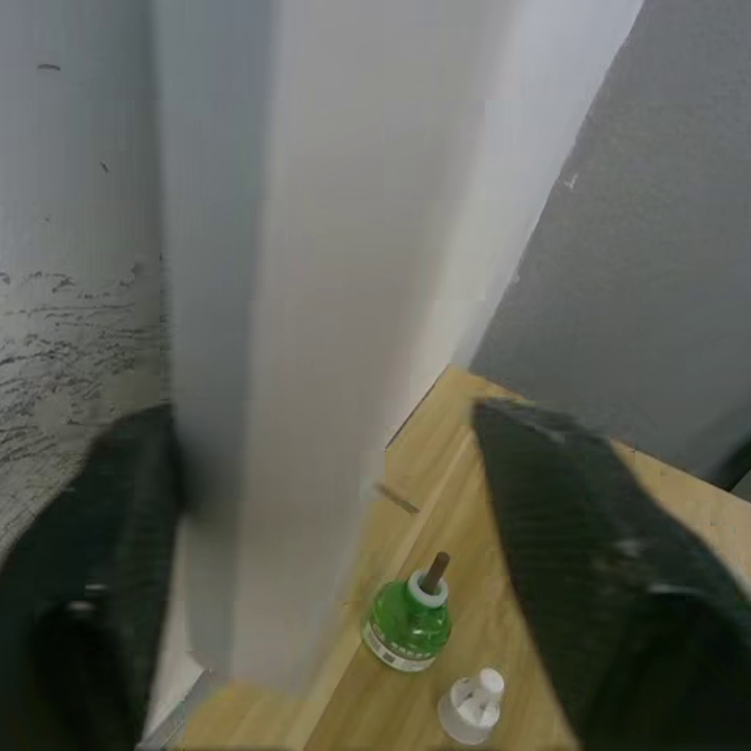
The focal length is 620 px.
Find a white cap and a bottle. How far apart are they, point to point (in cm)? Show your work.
White cap: pixel (470, 707), depth ≈ 30.6 cm
Bottle: pixel (407, 621), depth ≈ 32.6 cm
Gap across the image ≈ 4.5 cm
Depth gap = 32.6 − 30.6 = 2.0 cm
Straight-line distance = √(gap across the image² + depth gap²) = √(4.5² + 2.0²) = 4.9 cm
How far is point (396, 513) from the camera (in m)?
0.433
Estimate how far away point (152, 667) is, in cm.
7.0
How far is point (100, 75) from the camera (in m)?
0.080
